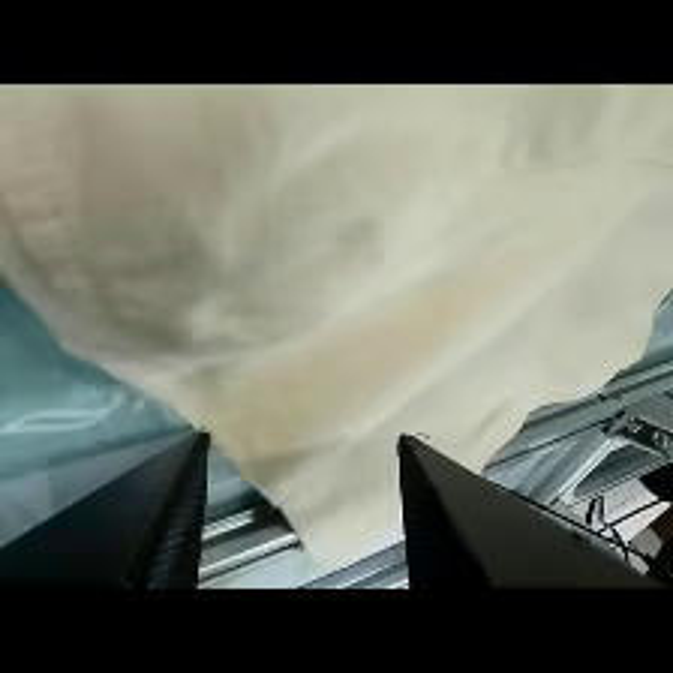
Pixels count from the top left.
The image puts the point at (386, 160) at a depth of 15.5 cm.
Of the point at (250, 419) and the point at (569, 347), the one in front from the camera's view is the point at (250, 419).
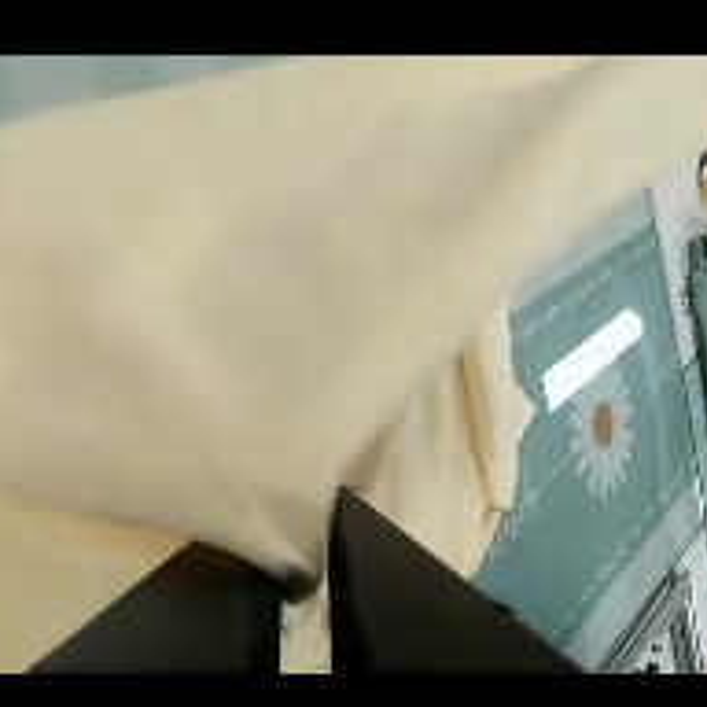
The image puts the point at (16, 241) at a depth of 35.4 cm.
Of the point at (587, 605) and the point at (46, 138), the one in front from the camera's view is the point at (46, 138).
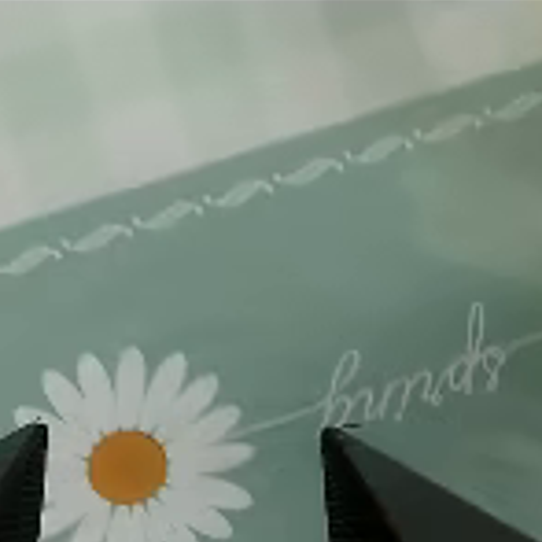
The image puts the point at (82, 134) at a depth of 41.7 cm.
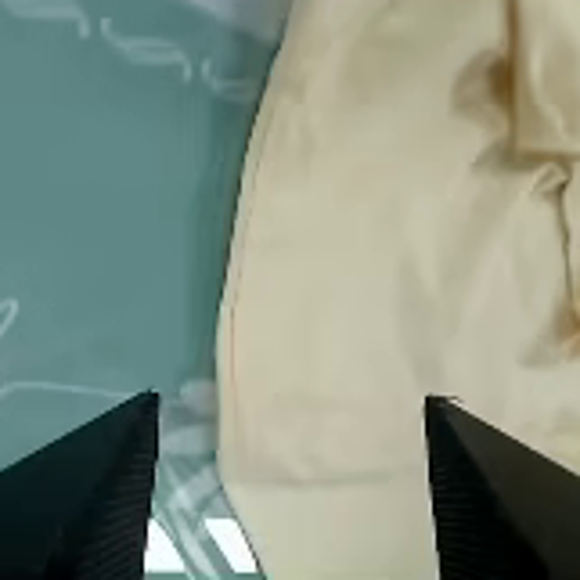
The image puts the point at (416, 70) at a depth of 34.1 cm.
